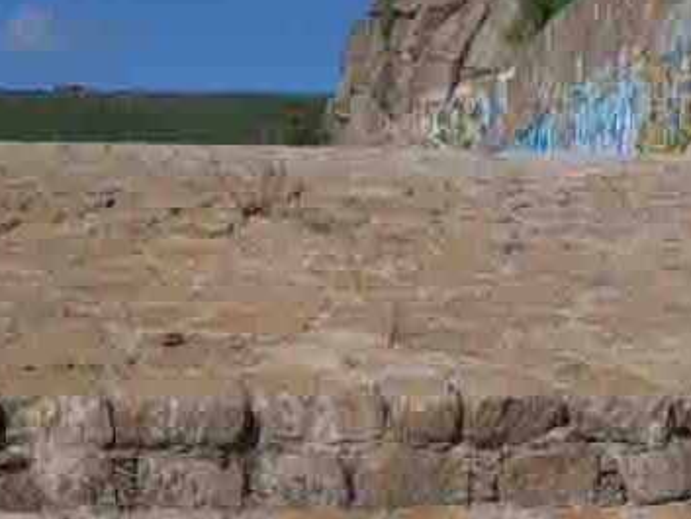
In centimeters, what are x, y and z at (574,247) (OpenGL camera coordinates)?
(92, 5, -753)

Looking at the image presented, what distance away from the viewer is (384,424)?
504 centimetres

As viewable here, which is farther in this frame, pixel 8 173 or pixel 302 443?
pixel 8 173

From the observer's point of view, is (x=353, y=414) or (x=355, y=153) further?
(x=355, y=153)

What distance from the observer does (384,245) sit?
744cm

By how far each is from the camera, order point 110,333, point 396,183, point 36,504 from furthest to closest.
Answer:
point 396,183 → point 110,333 → point 36,504

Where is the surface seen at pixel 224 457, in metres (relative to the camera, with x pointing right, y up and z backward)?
(-0.33, -0.54, -4.97)

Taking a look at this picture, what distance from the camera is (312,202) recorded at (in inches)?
325

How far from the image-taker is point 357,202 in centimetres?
824

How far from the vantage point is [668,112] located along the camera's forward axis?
14.8 m

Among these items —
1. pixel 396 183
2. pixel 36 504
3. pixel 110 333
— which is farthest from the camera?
pixel 396 183

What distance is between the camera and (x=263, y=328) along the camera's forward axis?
234 inches

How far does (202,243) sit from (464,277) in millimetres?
1129

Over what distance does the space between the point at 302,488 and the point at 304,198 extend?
3.48 m

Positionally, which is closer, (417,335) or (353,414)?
(353,414)

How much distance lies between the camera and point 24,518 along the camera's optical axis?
15.6ft

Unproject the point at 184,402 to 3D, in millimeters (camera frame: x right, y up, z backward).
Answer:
(-439, -392, -4967)

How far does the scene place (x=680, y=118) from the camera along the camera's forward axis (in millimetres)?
14374

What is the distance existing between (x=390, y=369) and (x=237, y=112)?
56.6m

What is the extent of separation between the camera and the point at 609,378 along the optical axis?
5349mm

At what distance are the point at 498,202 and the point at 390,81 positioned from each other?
25.4 m

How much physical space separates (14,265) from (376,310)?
1504 millimetres

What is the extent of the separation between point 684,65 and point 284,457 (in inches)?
390
